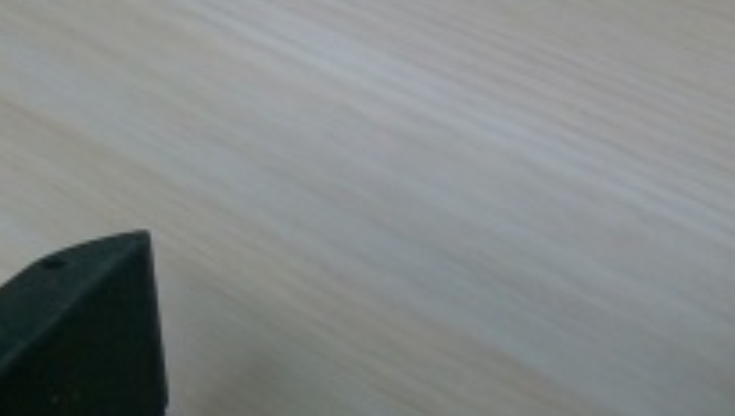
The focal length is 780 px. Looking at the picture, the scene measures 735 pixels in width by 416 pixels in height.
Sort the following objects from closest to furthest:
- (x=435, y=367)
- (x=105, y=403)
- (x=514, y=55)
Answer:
(x=105, y=403), (x=435, y=367), (x=514, y=55)

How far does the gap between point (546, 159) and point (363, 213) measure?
0.094ft

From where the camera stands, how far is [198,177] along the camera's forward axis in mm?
122

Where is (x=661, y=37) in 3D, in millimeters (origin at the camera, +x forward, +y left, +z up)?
(124, -49, 28)

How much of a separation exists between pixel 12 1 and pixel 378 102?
0.069 meters

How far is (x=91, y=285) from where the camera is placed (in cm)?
7.4

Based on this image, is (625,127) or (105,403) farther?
(625,127)

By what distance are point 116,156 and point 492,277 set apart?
0.201 feet

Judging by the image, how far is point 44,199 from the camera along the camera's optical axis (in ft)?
0.405

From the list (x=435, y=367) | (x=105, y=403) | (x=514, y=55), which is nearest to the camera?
(x=105, y=403)

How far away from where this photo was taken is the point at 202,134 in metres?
0.125

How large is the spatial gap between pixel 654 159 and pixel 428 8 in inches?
1.82

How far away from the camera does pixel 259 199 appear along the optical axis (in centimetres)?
11.8

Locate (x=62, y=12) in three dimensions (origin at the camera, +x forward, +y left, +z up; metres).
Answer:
(0.141, 0.052, 0.034)

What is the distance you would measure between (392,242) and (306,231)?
0.013 m

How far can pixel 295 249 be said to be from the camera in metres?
0.114

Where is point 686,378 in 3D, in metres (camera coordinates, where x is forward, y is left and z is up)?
(0.098, -0.042, -0.022)

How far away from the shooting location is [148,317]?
0.084 m

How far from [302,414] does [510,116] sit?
5.4 cm

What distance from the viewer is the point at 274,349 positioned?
0.351 feet

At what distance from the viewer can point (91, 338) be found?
0.074 m

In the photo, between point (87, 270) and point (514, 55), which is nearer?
point (87, 270)
